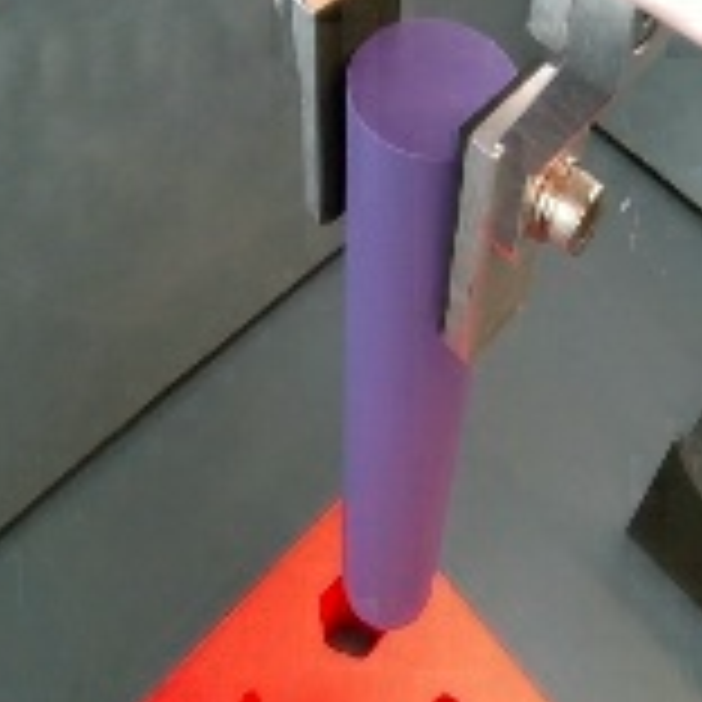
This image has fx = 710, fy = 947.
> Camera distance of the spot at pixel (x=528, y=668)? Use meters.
About 0.382 m from the camera.
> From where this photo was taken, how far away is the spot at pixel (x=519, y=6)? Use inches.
I'd estimate 24.3 in.
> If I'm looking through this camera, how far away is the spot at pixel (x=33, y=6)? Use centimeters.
That's 41.0 cm.
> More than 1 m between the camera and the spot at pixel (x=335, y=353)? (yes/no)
No
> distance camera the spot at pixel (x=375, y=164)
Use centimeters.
About 13.3 cm.
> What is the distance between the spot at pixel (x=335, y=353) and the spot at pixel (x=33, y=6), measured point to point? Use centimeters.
Estimated: 23.9 cm.
